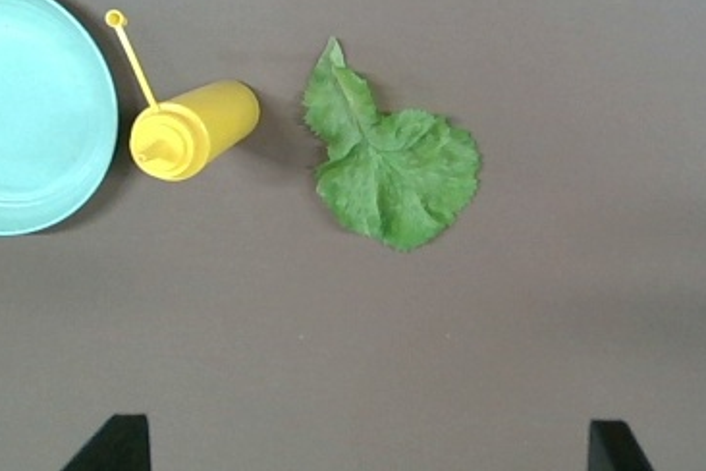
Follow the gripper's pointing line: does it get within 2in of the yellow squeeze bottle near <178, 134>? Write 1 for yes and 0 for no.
0
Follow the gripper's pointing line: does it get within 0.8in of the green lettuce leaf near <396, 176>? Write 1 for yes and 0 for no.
1
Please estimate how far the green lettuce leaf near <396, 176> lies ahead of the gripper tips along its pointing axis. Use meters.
0.416
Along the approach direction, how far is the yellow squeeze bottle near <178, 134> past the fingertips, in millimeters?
276
